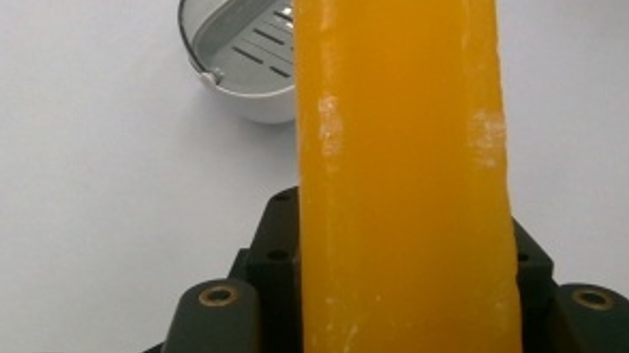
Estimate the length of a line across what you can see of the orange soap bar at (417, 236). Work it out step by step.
True size ≈ 3.5 cm
Edge pixels: (302, 240), (512, 233)
Size in the image = √((512 − 302)² + (240 − 233)²) = 210 px
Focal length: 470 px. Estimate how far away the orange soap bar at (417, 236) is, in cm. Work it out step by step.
Depth = focal length × true size ÷ size in the image = 470 × 3.5 ÷ 210 = 7.8 cm
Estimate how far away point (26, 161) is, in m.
0.263
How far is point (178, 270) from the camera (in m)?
0.244
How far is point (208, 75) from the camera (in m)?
0.223
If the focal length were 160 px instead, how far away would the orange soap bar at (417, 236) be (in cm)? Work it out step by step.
Depth = focal length × true size ÷ size in the image = 160 × 3.5 ÷ 210 = 2.7 cm
